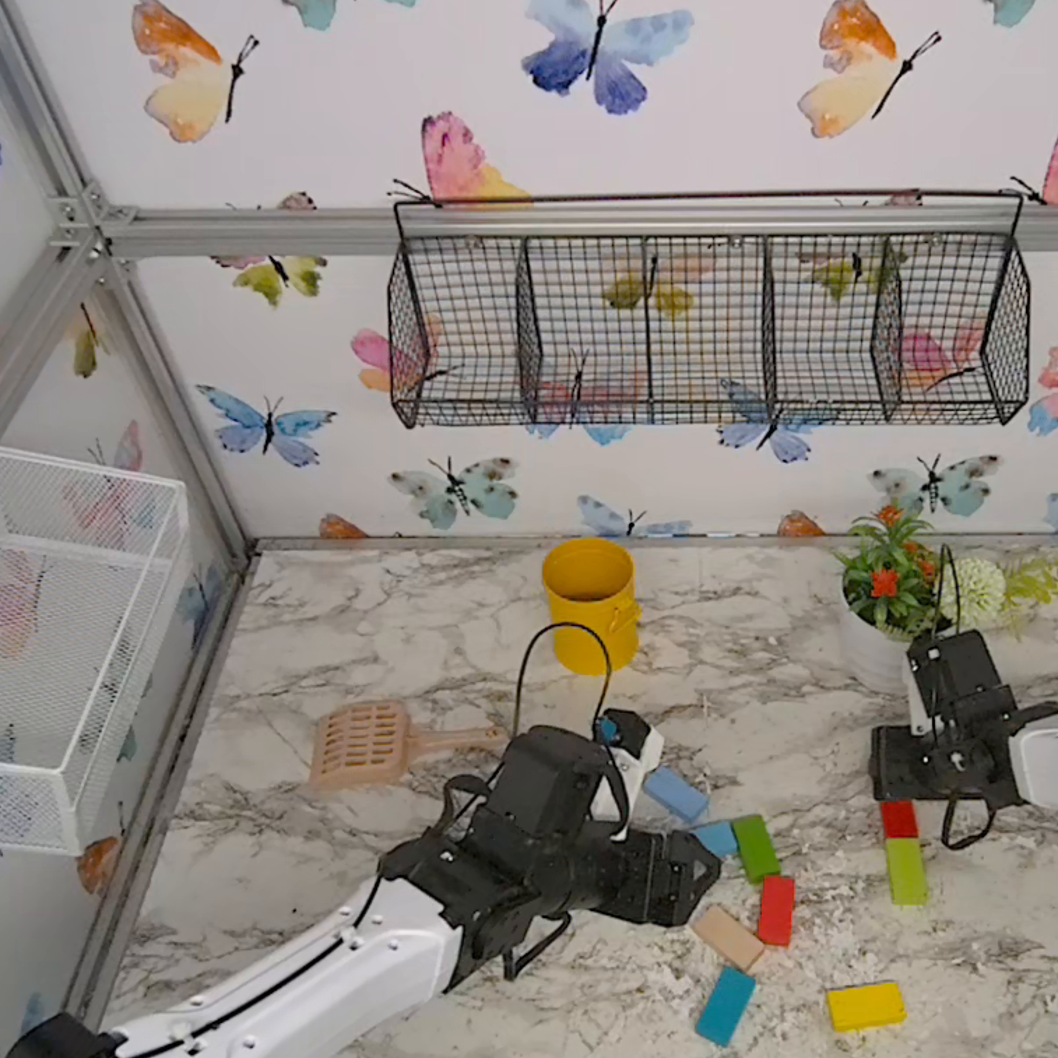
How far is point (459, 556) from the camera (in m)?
1.228
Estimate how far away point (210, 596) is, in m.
1.228
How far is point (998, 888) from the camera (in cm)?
96.2
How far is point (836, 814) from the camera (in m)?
1.010
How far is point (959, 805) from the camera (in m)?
0.905
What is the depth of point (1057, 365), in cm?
109.9
